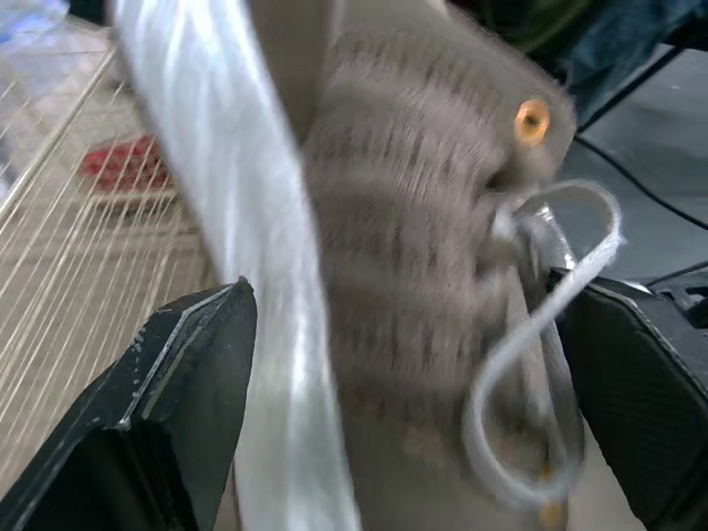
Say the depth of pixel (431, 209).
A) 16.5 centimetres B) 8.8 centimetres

B

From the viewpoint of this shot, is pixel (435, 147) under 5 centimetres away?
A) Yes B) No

B

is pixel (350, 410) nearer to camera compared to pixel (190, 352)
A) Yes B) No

B

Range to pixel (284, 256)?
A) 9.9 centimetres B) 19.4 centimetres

A

